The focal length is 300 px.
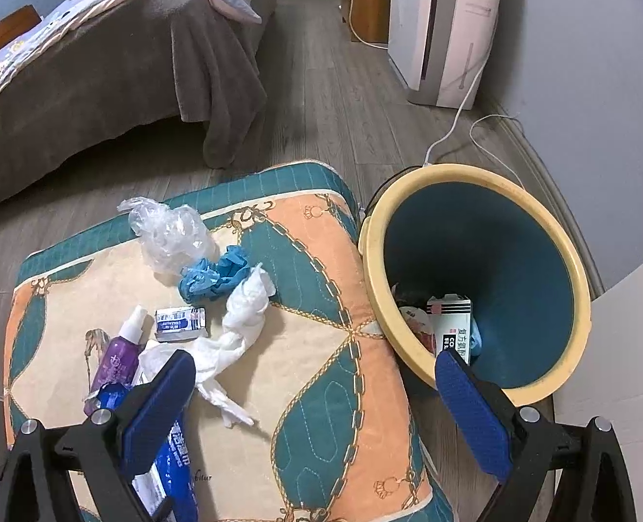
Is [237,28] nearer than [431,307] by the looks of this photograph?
No

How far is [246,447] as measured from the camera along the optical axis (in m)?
0.201

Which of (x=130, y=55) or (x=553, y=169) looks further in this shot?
(x=553, y=169)

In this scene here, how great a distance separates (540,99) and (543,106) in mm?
24

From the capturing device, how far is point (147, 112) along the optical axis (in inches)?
22.51

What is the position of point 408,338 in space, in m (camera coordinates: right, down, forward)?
(0.064, 0.056, 0.207)

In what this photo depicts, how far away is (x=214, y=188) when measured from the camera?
0.328 m

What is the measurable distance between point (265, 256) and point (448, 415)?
0.381 metres

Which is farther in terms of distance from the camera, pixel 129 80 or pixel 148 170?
pixel 148 170

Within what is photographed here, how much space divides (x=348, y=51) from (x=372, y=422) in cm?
138.8

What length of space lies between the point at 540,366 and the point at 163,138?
3.404 ft

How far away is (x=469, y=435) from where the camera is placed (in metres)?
0.073

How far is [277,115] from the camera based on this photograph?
0.811 m

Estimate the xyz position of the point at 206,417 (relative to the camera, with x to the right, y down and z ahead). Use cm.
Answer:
(-9.8, 13.3, 21.6)

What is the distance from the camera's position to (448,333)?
1.329 feet

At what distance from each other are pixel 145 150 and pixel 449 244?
2.892 feet

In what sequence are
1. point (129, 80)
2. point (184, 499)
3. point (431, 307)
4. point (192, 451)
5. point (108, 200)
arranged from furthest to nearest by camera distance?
point (108, 200) → point (129, 80) → point (431, 307) → point (192, 451) → point (184, 499)

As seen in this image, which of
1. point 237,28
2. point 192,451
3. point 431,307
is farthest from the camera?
point 237,28

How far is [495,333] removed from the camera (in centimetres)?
38.7

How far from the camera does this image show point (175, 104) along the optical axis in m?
0.566

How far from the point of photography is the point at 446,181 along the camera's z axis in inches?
12.05

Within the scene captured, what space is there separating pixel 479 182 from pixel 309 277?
22.5 cm

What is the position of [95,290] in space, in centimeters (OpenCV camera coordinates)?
(-26.7, 3.3, 28.0)
